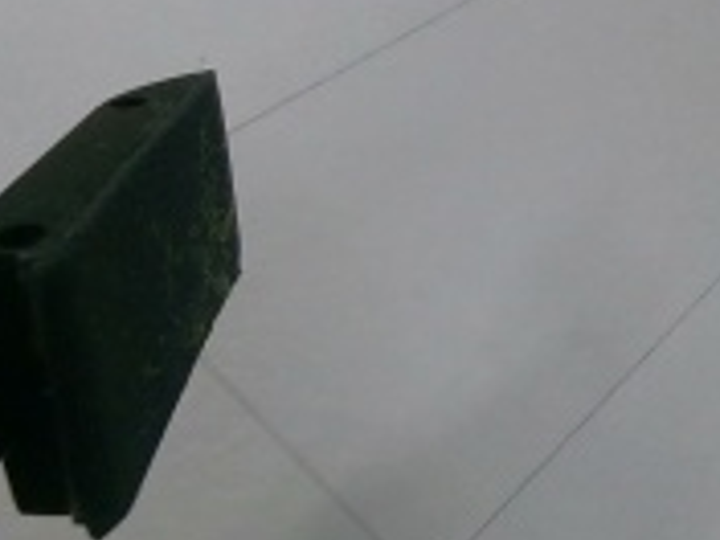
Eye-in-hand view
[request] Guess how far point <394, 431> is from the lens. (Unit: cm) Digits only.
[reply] 14.7
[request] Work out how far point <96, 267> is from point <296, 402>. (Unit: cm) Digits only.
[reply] 7.5
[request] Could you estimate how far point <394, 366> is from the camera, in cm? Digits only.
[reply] 15.4
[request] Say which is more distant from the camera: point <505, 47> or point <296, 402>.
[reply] point <505, 47>
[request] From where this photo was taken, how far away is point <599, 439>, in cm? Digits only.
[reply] 14.6
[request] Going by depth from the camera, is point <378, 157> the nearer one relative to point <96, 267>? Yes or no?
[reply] No
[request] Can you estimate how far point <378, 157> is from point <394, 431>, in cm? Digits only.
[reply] 6.1
